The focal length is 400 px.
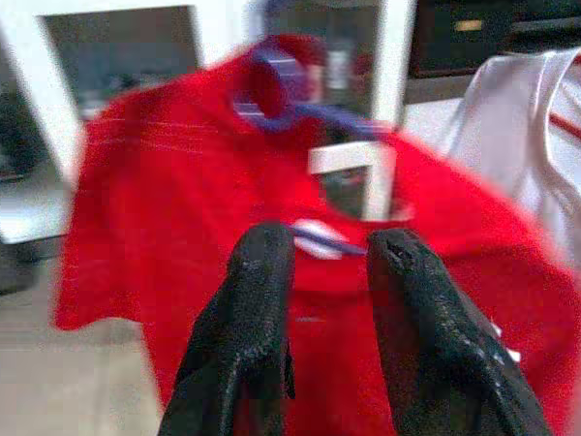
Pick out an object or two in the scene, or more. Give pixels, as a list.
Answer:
- blue hanger (304, 111)

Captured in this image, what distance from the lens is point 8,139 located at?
0.979 meters

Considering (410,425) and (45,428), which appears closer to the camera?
(410,425)

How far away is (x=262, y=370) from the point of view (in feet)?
0.198

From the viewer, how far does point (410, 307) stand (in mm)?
69

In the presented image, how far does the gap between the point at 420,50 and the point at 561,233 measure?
64.1 centimetres

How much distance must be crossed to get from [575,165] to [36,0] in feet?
2.308

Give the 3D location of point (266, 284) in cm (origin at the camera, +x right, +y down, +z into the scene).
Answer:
(-0.4, 1.2, 7.1)

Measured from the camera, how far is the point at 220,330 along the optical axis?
0.209 ft

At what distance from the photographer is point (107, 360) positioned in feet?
3.049

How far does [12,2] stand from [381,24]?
60.3 cm

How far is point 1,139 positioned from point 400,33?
971 millimetres

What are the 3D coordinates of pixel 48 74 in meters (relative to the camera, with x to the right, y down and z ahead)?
(-0.384, -0.229, 0.622)

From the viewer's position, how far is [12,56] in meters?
0.589

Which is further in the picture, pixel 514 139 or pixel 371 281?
pixel 514 139

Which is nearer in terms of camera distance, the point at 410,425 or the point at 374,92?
the point at 410,425

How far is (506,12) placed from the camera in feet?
2.691

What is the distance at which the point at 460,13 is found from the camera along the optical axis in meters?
0.801
